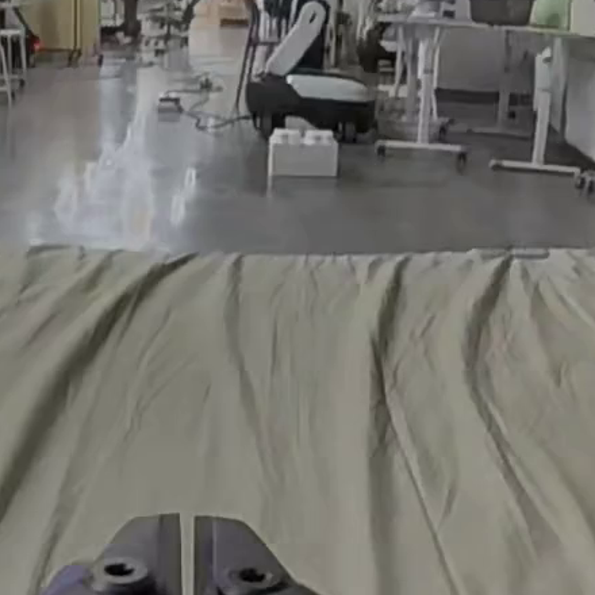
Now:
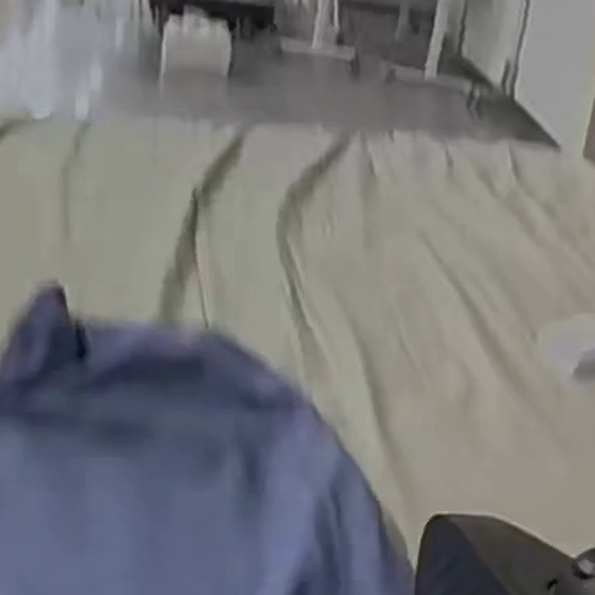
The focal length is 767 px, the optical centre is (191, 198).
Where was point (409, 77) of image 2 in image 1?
[515, 167]
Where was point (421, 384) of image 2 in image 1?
out of view
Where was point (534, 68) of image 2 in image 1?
out of view
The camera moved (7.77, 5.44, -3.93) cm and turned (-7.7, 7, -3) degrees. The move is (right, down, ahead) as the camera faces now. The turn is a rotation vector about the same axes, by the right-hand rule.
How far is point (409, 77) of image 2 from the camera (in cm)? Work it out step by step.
Same point in image 1: (515, 167)
Lens distortion: too large to triangulate
Depth ≈ 385.5 cm
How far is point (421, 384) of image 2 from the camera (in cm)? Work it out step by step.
Same point in image 1: out of view, so can't triangulate
Depth ≈ 53.1 cm
